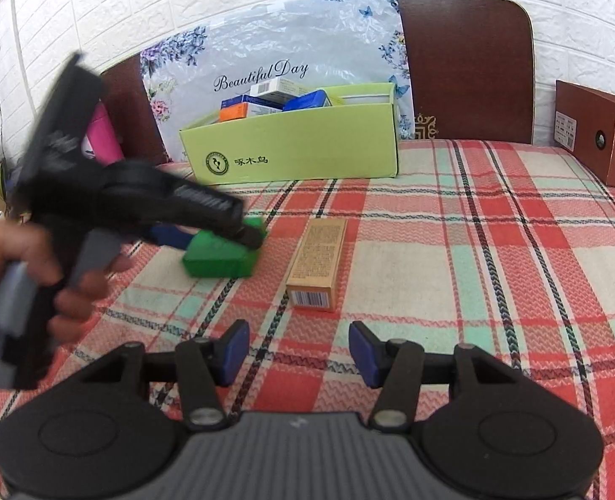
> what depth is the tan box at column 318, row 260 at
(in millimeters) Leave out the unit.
210
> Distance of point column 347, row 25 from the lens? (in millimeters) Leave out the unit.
372
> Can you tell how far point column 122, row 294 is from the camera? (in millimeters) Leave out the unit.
254
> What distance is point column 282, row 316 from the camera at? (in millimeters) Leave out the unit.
208
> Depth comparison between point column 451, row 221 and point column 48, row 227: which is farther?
point column 451, row 221
